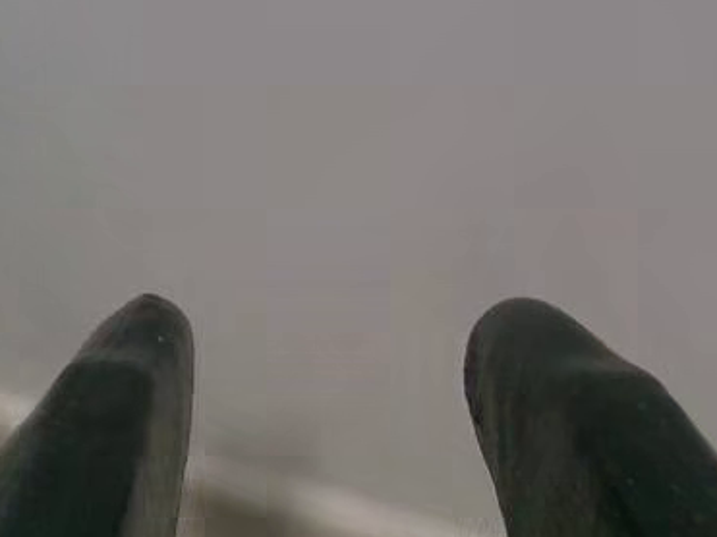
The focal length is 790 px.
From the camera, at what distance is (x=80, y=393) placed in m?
0.069

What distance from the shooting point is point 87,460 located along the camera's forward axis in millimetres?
62

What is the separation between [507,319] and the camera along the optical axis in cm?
9.7

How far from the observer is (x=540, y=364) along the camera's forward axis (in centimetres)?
8.6

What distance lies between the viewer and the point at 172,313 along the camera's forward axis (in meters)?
0.095

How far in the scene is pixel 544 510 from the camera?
0.254 ft

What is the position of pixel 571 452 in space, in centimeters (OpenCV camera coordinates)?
(1.9, 1.7, 7.4)

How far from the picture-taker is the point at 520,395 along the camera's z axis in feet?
0.286

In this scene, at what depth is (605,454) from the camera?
0.229 feet

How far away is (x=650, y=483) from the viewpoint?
0.066 meters
